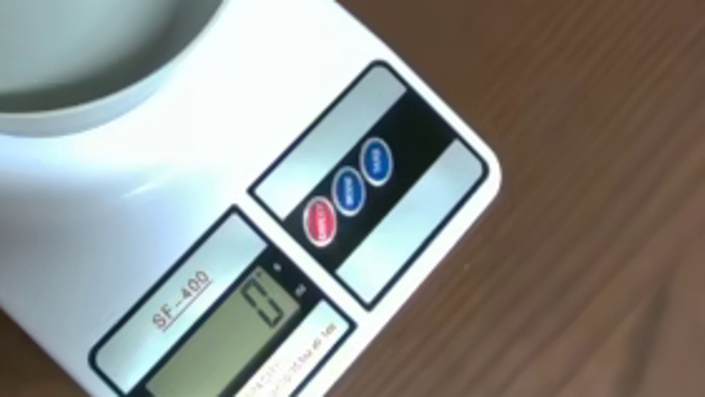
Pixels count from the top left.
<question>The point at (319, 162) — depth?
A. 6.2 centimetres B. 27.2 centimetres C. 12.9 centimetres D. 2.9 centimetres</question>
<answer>B</answer>
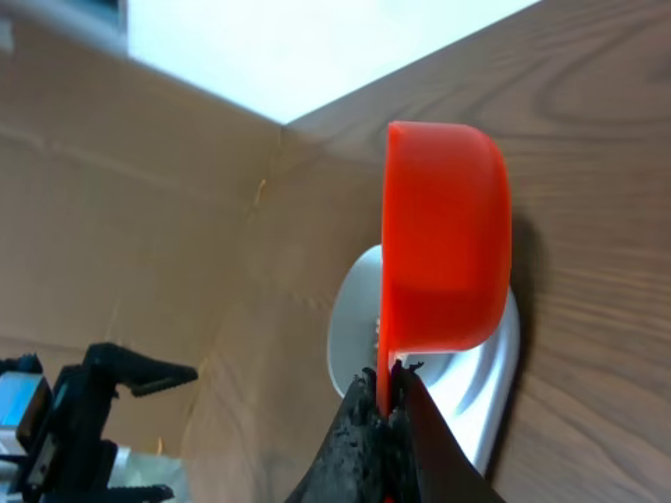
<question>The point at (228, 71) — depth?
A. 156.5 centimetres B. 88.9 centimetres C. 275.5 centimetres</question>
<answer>B</answer>
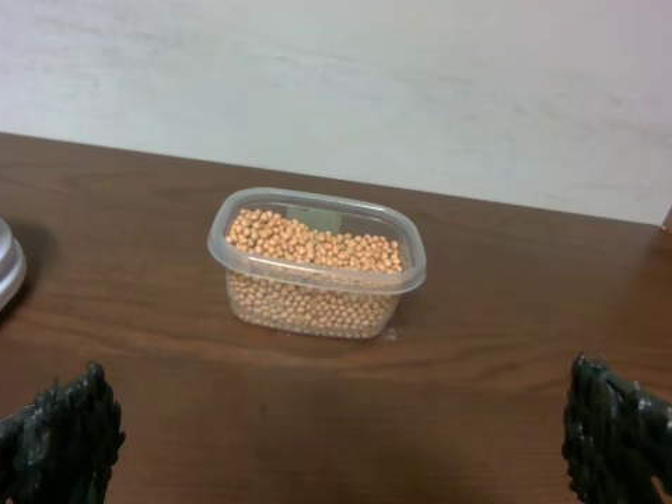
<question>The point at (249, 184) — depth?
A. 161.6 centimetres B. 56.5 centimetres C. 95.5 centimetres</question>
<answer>B</answer>
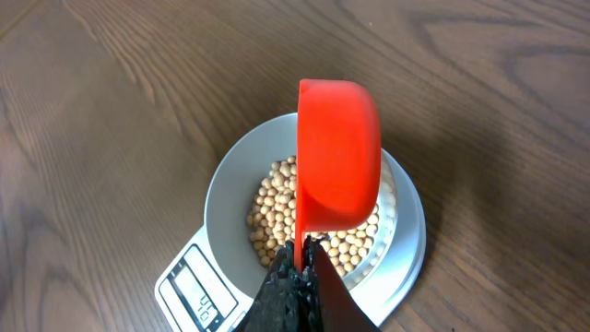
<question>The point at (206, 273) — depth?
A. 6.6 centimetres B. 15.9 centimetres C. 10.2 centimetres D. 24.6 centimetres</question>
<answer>D</answer>
